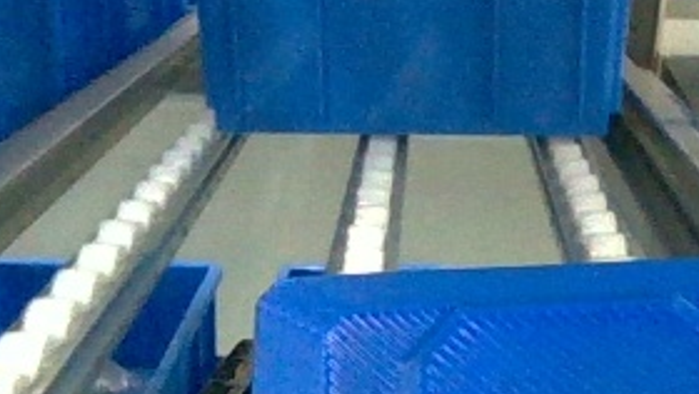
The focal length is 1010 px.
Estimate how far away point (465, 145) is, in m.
0.789
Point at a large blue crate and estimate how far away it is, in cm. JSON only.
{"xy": [340, 28], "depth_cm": 78.5}
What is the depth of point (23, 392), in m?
0.449
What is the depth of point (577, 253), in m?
0.615
